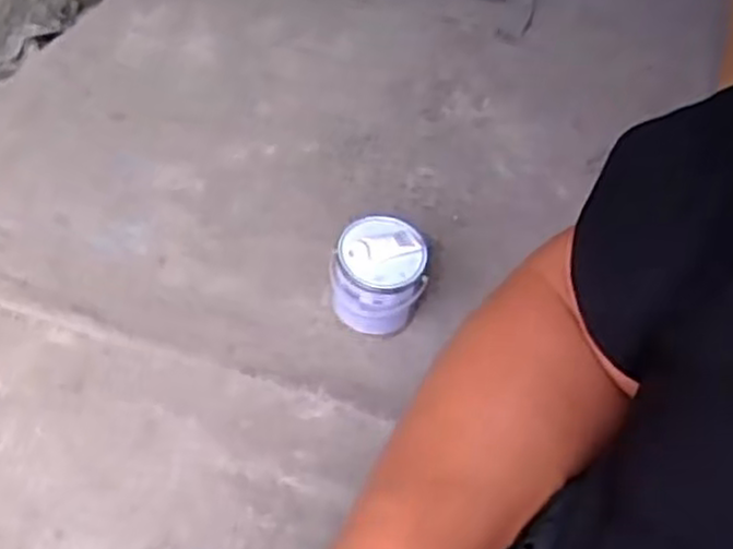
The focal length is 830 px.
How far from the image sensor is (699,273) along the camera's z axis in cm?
29.6

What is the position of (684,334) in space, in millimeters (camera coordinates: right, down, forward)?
(111, 21, 288)

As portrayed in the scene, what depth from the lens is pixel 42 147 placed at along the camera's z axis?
1825 mm

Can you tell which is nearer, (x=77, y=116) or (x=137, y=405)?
(x=137, y=405)

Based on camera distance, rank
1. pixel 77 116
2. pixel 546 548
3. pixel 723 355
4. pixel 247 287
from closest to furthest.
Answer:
pixel 723 355, pixel 546 548, pixel 247 287, pixel 77 116

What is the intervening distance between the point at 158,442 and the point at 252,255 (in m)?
0.44

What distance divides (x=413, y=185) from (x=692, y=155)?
1.53m

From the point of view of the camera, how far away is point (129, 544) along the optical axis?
1341mm

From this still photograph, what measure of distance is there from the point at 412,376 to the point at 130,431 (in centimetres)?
51.0

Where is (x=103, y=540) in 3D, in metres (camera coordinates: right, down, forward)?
(-0.424, 0.430, 1.338)

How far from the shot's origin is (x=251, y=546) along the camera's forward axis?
134.2cm

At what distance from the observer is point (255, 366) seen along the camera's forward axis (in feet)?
4.91

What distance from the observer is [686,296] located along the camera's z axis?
0.969 feet

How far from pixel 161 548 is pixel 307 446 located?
28.7 cm

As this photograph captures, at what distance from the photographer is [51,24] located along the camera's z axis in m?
2.65

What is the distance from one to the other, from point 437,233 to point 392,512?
138.4cm

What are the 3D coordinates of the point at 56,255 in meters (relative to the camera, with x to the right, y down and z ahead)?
(-0.662, -0.039, 1.773)

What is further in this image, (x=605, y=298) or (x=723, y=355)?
(x=605, y=298)

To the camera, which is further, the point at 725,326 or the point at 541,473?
the point at 541,473

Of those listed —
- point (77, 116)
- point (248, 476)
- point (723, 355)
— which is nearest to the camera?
point (723, 355)

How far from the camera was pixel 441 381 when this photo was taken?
366 millimetres

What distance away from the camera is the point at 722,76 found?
7.149ft

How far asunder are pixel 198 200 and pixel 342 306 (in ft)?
1.51
